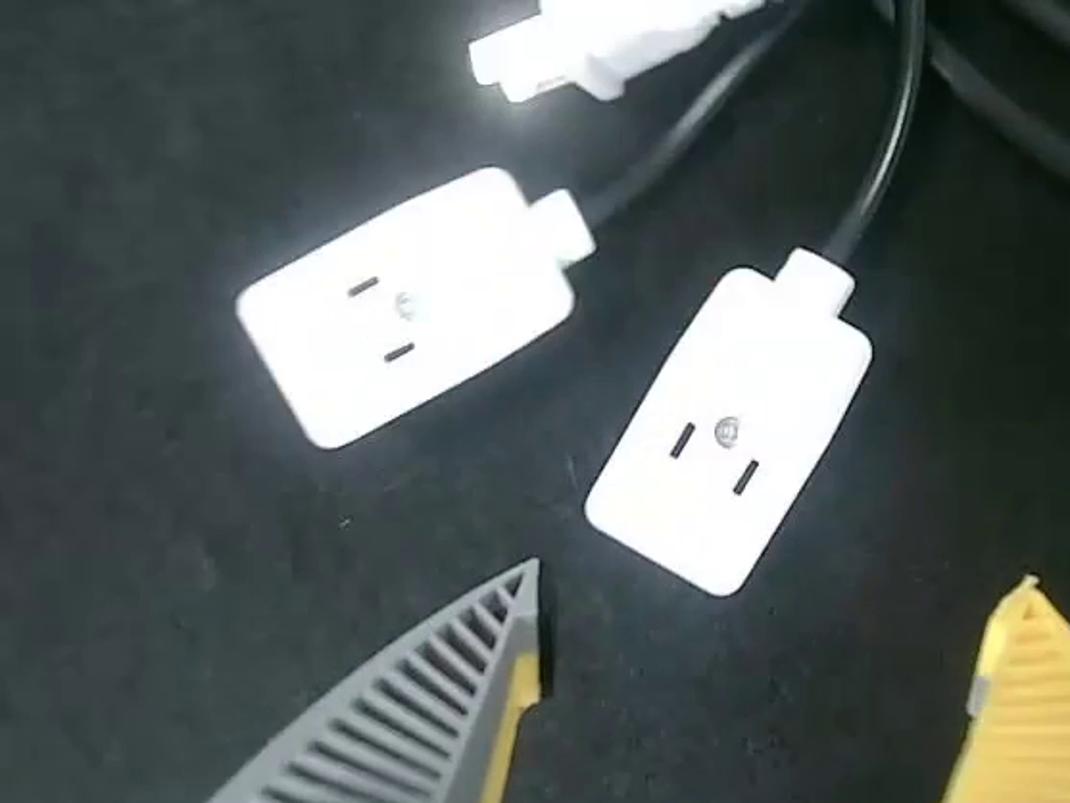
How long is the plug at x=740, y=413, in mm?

55 mm.

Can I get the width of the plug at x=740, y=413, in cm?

About 2.9 cm, judging by the image.

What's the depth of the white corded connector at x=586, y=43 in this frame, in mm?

Roughly 130 mm from the viewpoint.

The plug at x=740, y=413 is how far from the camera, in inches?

5.5 in or so.

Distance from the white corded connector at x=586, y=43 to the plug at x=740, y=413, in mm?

That's roughly 60 mm.

